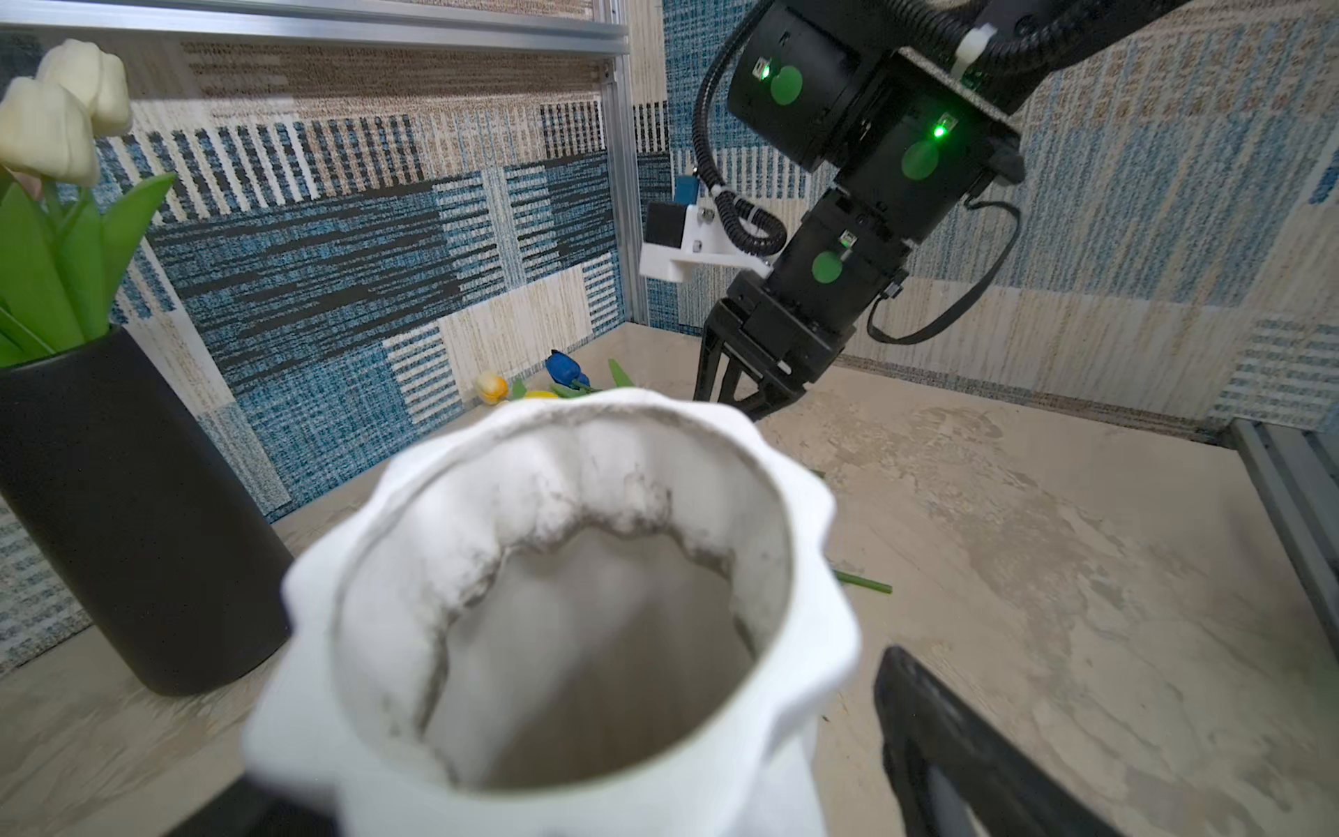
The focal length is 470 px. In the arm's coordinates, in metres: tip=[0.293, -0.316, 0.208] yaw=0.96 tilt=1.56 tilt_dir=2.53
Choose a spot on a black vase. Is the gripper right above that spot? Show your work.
Black vase: pixel (123, 492)
Where the gripper would land: below the image
Error right in the image: about -0.285 m
Error up in the image: about 0.149 m
Image right, in the arm's axes = (cos(yaw), sin(yaw)) = (cos(0.96), sin(0.96)) = (0.574, 0.819)
Image up, in the arm's axes = (-sin(yaw), cos(yaw)) = (-0.819, 0.574)
Move = error right * image right + error up * image up = -0.285 * (0.574, 0.819) + 0.149 * (-0.819, 0.574) = (-0.286, -0.148) m
New position = tip + move = (0.293, -0.316) + (-0.286, -0.148) = (0.007, -0.464) m
Length of the move = sqrt((-0.286)^2 + (-0.148)^2) = 0.322 m
Lined up (within 0.02 m)? 0.322 >= 0.02, so no
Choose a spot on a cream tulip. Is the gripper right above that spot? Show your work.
Cream tulip: pixel (95, 65)
Where the gripper would land: below the image
Error right in the image: about -0.266 m
Error up in the image: about 0.236 m
Image right, in the arm's axes = (cos(yaw), sin(yaw)) = (cos(0.96), sin(0.96)) = (0.574, 0.819)
Image up, in the arm's axes = (-sin(yaw), cos(yaw)) = (-0.819, 0.574)
Move = error right * image right + error up * image up = -0.266 * (0.574, 0.819) + 0.236 * (-0.819, 0.574) = (-0.346, -0.082) m
New position = tip + move = (0.293, -0.316) + (-0.346, -0.082) = (-0.053, -0.398) m
Length of the move = sqrt((-0.346)^2 + (-0.082)^2) = 0.356 m
Lined up (within 0.02 m)? 0.356 >= 0.02, so no
